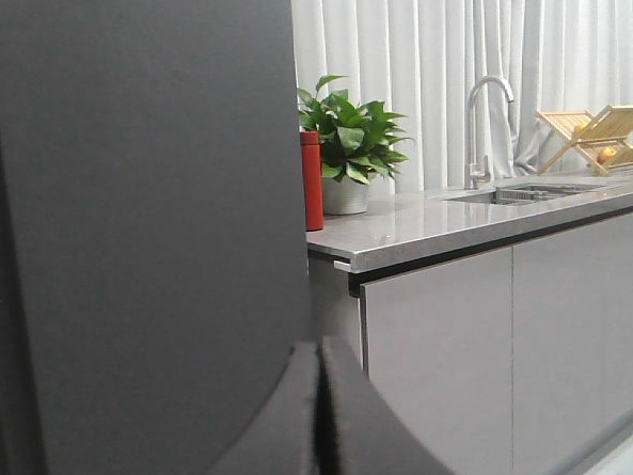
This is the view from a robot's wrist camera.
<question>Find the depth of point (204, 317). Reply in plain English.</question>
<answer>Maybe 0.700 m.</answer>
<question>Depth to point (513, 301), please. Reply in plain English.</question>
<answer>I'd say 1.259 m.</answer>
<question>Which is closer to the camera if you compare point (508, 266) and point (107, 89)? Reply in plain English.</question>
<answer>Point (107, 89), by the look of it.</answer>
<question>What's farther from the viewpoint: point (480, 299) or point (394, 298)? Reply in plain English.</question>
<answer>The farther one is point (480, 299).</answer>
<question>need distance point (394, 298) to point (227, 259)
Reply in plain English.</question>
<answer>Around 0.418 m.</answer>
